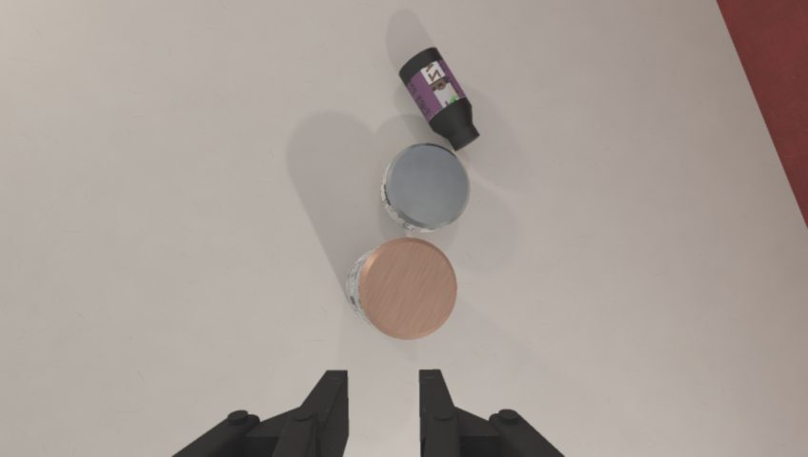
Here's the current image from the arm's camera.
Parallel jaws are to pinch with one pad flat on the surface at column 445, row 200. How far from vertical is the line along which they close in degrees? ~0°
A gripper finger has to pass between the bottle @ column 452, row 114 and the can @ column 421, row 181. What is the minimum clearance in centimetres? ~0.9 centimeters
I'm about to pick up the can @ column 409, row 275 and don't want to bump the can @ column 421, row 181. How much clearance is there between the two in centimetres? ~2.5 centimeters
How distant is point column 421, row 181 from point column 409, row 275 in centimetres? ~12.2 centimeters
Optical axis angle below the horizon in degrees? ~75°
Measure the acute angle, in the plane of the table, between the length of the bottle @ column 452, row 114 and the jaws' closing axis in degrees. ~58°
